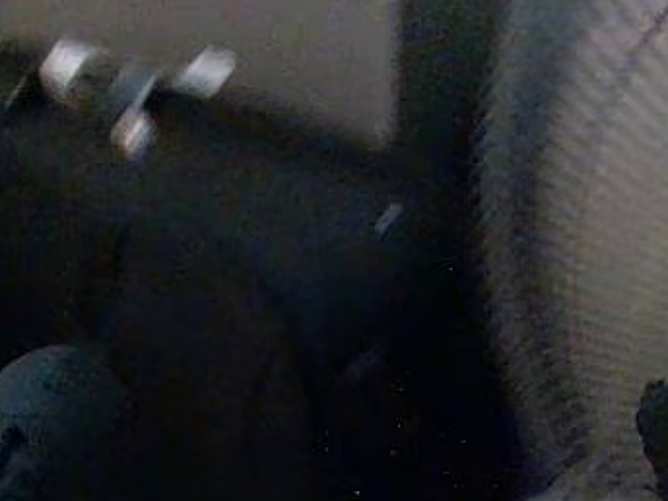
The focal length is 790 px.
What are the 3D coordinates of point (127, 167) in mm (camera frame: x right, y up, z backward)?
(-143, 56, -551)

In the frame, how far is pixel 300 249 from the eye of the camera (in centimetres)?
46.5

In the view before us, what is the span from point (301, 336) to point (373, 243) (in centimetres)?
8.2

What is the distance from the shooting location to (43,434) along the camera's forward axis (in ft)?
0.249

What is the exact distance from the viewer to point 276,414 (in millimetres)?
457

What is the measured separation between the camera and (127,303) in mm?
505

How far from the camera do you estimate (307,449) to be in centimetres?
45.9

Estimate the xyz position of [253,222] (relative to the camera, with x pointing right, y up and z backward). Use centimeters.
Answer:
(-4.9, 1.6, -48.2)

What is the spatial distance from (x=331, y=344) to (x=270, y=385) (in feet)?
0.138

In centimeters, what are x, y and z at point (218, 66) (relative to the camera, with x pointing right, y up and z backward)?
(-10.3, 16.1, -71.6)

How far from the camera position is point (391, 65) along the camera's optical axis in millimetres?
659

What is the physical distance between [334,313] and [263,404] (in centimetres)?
6.9

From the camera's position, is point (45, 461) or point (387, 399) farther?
point (387, 399)

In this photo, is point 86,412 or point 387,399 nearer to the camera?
point 86,412

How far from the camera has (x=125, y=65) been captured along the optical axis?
67.0cm

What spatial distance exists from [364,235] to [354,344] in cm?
6.9

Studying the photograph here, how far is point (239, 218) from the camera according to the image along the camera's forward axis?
48.6cm

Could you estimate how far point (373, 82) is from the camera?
67.3 cm

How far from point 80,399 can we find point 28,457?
1.2cm
